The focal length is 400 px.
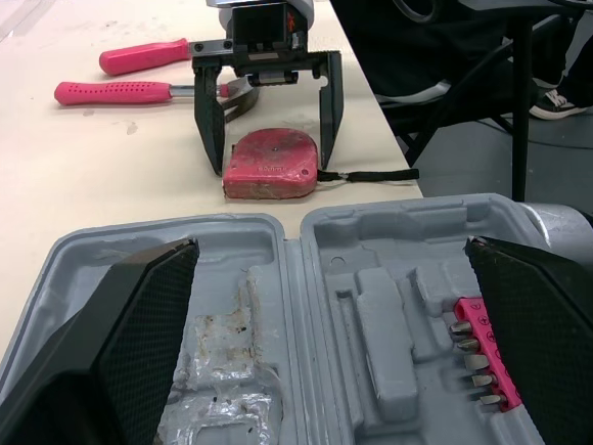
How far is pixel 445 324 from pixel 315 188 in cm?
12.6

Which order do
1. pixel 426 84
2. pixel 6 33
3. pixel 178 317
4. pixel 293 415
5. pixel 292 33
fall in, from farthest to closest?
1. pixel 426 84
2. pixel 6 33
3. pixel 292 33
4. pixel 293 415
5. pixel 178 317

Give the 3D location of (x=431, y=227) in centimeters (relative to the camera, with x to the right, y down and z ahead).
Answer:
(7.3, 0.3, 21.7)

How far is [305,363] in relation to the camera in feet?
0.54

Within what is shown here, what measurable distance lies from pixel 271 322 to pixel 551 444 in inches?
4.81

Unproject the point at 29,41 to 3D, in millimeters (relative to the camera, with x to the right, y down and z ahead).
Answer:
(-330, -223, 494)

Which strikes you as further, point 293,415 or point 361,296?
point 361,296

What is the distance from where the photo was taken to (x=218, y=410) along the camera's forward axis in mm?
166

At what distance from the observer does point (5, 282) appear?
23.5cm

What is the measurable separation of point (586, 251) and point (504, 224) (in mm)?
118

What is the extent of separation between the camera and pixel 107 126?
1.140 ft

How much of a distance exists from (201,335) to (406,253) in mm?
112

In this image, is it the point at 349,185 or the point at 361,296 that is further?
the point at 349,185

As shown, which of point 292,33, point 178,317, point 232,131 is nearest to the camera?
point 178,317

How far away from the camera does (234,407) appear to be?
6.56 inches

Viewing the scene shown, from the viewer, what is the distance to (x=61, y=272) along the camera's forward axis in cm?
20.5

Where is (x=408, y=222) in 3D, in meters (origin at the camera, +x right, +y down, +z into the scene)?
(0.060, 0.000, 0.216)

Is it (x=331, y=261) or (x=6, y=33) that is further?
(x=6, y=33)

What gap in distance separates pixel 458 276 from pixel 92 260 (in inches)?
7.48

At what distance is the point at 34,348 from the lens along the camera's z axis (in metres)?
0.18

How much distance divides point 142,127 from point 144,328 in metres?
0.31

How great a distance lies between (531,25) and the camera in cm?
73.2

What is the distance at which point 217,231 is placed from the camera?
0.22 meters
